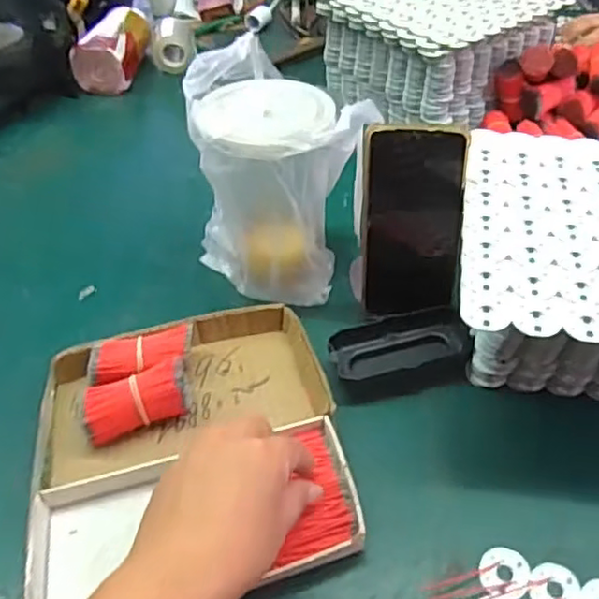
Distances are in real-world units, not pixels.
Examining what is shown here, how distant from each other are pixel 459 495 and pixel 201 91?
0.352m

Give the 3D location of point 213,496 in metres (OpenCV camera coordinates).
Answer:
(-0.040, 0.096, 0.331)

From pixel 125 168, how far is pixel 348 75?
294 millimetres

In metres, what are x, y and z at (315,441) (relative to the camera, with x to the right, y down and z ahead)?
(0.014, 0.097, 0.450)

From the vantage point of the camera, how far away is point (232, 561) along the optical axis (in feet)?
1.044

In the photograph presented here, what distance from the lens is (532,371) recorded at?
0.464 meters

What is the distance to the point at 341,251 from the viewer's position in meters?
0.579

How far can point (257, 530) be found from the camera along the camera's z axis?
332 millimetres

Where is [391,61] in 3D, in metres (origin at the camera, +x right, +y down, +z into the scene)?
(0.110, -0.282, 0.720)

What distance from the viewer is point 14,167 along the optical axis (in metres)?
0.752

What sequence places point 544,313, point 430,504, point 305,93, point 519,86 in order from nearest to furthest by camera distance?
point 544,313 → point 430,504 → point 305,93 → point 519,86

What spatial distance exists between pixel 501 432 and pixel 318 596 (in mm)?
172

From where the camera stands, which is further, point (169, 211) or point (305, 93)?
point (169, 211)

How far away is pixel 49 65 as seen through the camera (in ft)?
2.719

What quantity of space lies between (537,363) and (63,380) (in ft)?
1.156

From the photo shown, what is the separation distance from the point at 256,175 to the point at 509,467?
28.3 cm

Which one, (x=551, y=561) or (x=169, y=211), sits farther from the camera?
(x=169, y=211)

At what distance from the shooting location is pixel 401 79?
72.0 centimetres

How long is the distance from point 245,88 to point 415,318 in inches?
8.98

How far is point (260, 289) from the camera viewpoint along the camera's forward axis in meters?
0.551

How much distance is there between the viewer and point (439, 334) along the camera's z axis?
513 mm

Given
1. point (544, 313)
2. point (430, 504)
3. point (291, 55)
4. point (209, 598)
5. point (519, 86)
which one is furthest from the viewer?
point (291, 55)

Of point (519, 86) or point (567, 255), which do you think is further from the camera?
point (519, 86)
